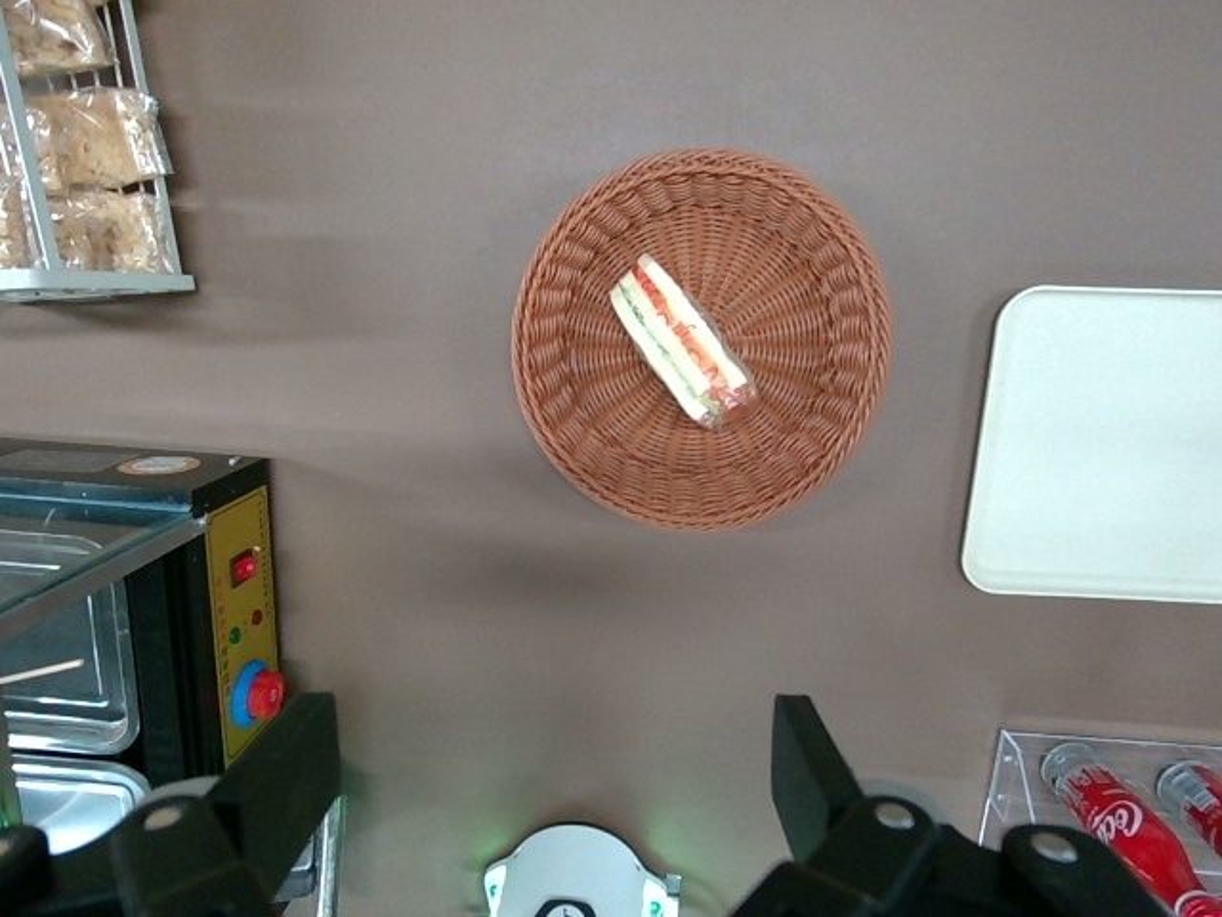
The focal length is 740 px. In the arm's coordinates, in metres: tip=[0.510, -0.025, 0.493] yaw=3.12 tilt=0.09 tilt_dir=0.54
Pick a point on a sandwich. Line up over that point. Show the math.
Sandwich: pixel (680, 344)
Spot straight below the gripper: (642, 409)
Offset right in the image ≈ 0.031 m
Offset up in the image ≈ 0.059 m
Image right, in the arm's axes = (cos(yaw), sin(yaw)) = (cos(3.12), sin(3.12)) = (-1.000, 0.022)
Image up, in the arm's axes = (-sin(yaw), cos(yaw)) = (-0.022, -1.000)
Move = offset right × image right + offset up × image up = 0.031 × (-1.000, 0.022) + 0.059 × (-0.022, -1.000) = (-0.032, -0.058) m
Goal = tip + move = (0.510, -0.025) + (-0.032, -0.058) = (0.478, -0.083) m
Distance to move = √((-0.032)² + (-0.058)²) = 0.066 m
Lined up already (within 0.02 m)? 0.066 ≥ 0.02, so no
